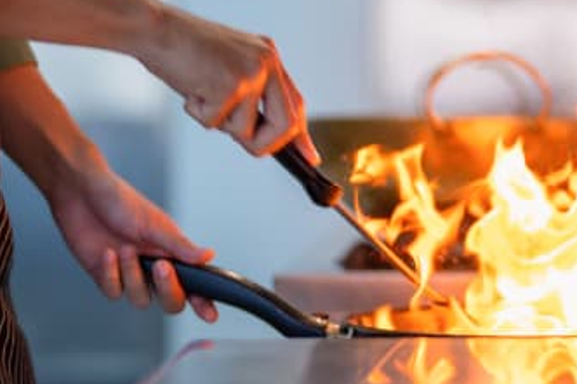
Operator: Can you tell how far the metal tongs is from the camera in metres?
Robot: 2.15
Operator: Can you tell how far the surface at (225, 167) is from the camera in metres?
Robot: 4.67
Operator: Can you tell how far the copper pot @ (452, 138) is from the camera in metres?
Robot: 2.73
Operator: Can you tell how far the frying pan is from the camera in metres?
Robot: 2.08
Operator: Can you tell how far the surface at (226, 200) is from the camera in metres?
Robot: 4.67
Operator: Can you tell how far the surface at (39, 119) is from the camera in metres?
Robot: 2.38
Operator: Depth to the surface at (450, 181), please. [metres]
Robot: 2.73
